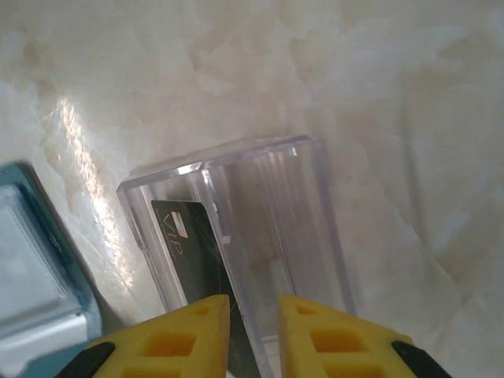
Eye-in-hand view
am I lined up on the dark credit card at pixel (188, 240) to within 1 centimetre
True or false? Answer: false
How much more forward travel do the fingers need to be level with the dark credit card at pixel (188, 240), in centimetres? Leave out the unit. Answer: 3.4
